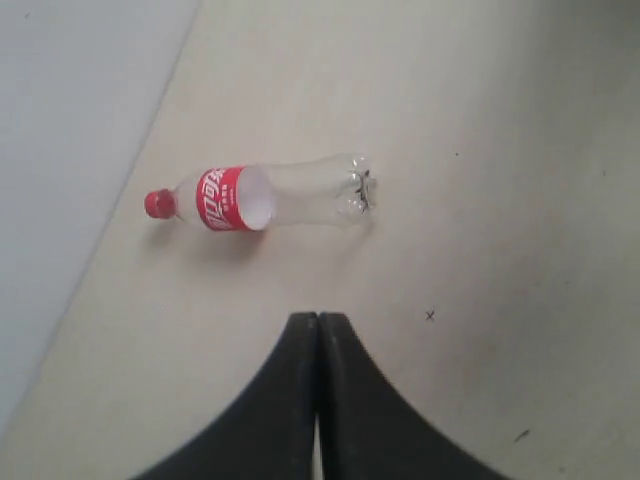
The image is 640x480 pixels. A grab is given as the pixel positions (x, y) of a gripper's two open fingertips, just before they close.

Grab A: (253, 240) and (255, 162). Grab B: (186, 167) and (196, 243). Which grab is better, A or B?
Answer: B

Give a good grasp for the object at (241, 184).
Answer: [[201, 165], [208, 242]]

